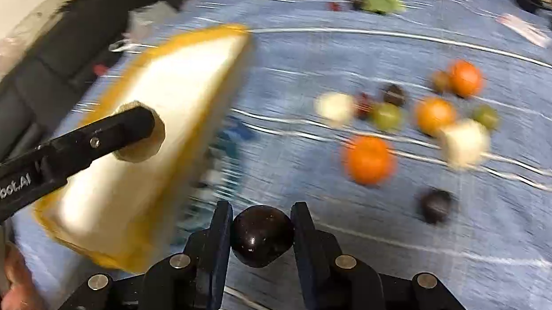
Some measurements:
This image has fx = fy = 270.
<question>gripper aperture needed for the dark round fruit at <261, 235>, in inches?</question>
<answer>Roughly 1.1 in.</answer>
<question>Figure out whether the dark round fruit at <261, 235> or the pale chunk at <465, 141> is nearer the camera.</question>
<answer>The dark round fruit.</answer>
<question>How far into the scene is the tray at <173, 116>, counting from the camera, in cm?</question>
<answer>Roughly 30.5 cm.</answer>
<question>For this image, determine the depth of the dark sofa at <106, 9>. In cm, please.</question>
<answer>Roughly 96.6 cm.</answer>
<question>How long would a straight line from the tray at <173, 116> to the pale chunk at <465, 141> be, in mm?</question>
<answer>Roughly 288 mm.</answer>
